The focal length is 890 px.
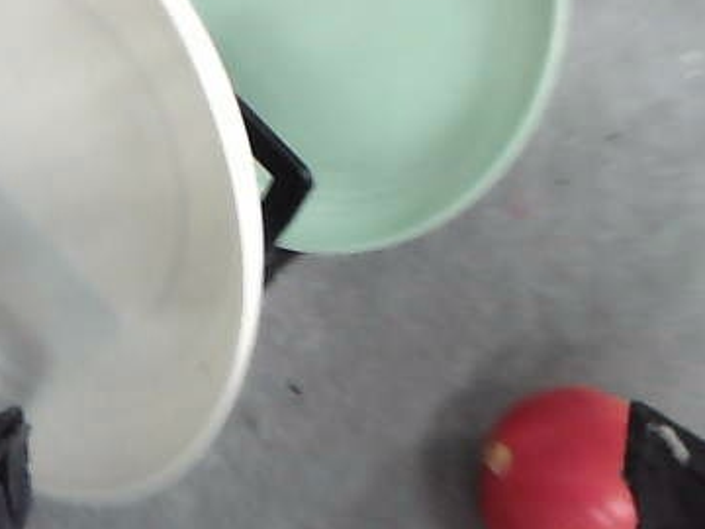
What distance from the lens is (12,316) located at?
0.319 metres

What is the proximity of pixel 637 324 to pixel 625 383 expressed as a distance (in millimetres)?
35

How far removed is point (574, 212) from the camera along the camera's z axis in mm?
481

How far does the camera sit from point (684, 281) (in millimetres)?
482

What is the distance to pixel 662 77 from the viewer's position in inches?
21.71

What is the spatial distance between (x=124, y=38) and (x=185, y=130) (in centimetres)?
3.2

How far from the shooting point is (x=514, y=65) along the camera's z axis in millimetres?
338

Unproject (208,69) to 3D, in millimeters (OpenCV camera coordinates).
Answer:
(-36, -49, 219)

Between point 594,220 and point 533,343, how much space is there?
8.9cm

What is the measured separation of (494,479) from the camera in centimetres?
35.3

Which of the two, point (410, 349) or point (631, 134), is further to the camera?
point (631, 134)

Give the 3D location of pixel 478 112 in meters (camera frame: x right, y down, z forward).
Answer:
(0.050, -0.060, 0.350)

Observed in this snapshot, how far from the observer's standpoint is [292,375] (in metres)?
0.388

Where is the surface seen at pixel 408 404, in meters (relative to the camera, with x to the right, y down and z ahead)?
(0.025, 0.062, 0.399)

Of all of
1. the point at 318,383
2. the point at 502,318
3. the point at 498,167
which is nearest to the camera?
the point at 498,167

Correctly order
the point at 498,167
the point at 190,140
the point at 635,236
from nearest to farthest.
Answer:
the point at 190,140 < the point at 498,167 < the point at 635,236

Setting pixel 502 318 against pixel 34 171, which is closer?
pixel 34 171

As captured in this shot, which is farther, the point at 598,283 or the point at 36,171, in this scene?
the point at 598,283

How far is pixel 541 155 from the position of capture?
0.491m

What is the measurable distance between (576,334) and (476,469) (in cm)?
9.3

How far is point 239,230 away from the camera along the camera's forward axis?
0.753 feet

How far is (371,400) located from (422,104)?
0.131 metres

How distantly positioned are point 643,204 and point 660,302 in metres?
0.060
